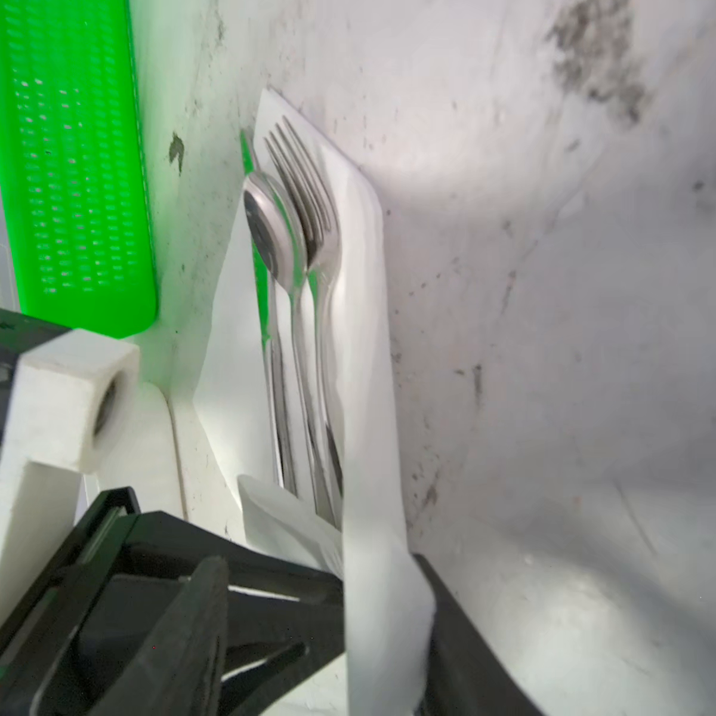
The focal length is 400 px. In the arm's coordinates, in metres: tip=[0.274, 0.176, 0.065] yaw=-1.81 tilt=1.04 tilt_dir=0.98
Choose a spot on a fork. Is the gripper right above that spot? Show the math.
Fork: at (301, 175)
Spot straight below the gripper: (440, 511)
Error right in the picture ≈ -0.067 m
Error up in the picture ≈ 0.101 m
Picture right, in the arm's axes = (cos(yaw), sin(yaw)) = (cos(-1.81), sin(-1.81)) = (-0.237, -0.972)
Picture up, in the arm's axes = (-sin(yaw), cos(yaw)) = (0.972, -0.237)
Move = error right × picture right + error up × picture up = -0.067 × (-0.237, -0.972) + 0.101 × (0.972, -0.237) = (0.114, 0.041) m
New position = tip + move = (0.274, 0.176) + (0.114, 0.041) = (0.388, 0.217) m
Distance to move = √(0.114² + 0.041²) = 0.121 m
Lined up (within 0.02 m)? 0.121 ≥ 0.02, so no
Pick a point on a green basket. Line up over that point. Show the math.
Green basket: at (54, 46)
Spot straight below the gripper: (440, 511)
Error right in the picture ≈ -0.286 m
Error up in the picture ≈ 0.215 m
Picture right, in the arm's axes = (cos(yaw), sin(yaw)) = (cos(-1.81), sin(-1.81)) = (-0.237, -0.972)
Picture up, in the arm's axes = (-sin(yaw), cos(yaw)) = (0.972, -0.237)
Move = error right × picture right + error up × picture up = -0.286 × (-0.237, -0.972) + 0.215 × (0.972, -0.237) = (0.277, 0.227) m
New position = tip + move = (0.274, 0.176) + (0.277, 0.227) = (0.551, 0.403) m
Distance to move = √(0.277² + 0.227²) = 0.358 m
Lined up before moving (within 0.02 m)? 0.358 ≥ 0.02, so no
